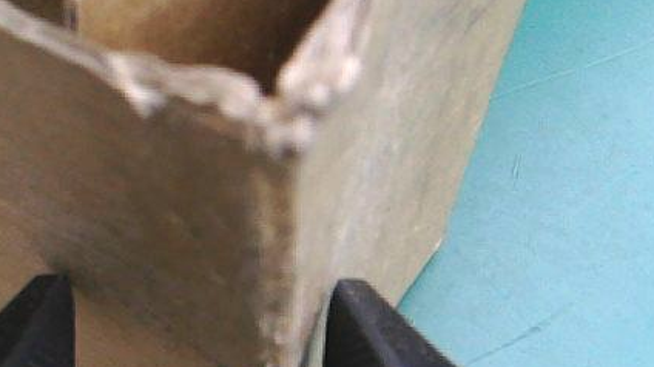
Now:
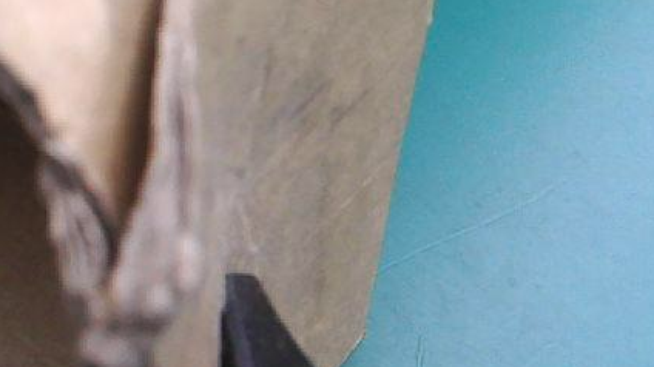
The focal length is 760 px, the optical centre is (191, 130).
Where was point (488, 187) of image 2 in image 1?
[593, 37]
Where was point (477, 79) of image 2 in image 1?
out of view
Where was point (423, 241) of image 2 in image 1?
[528, 78]
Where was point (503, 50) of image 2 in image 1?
out of view
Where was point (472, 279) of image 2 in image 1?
[570, 112]
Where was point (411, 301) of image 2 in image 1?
[511, 126]
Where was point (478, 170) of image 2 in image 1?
[586, 22]
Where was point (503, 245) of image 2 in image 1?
[602, 87]
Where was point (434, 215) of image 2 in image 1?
[540, 57]
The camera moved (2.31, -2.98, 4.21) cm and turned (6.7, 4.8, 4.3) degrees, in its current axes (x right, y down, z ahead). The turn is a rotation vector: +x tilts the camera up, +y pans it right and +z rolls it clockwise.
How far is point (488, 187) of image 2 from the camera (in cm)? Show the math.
In image 1: (593, 37)
Lens distortion: small
With the camera's turn undone = (593, 37) rotated by (-6.7, -4.8, -4.3) degrees = (507, 102)
Parallax in y = 102 - 187 = -85 px
Pixels from centre = 102 - 130 = -28 px
Depth = (focal length * move down - pixels from centre * move ahead) / parallax = (760 * (-2.98) - (-28) * 4.21) / (-85) = (-2264.8 - (-117.88)) / (-85) = -2146.92 / (-85) = 25.3 cm
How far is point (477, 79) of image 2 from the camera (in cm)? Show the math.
In image 1: out of view, so can't triangulate
Estimated depth ~ 28.5 cm
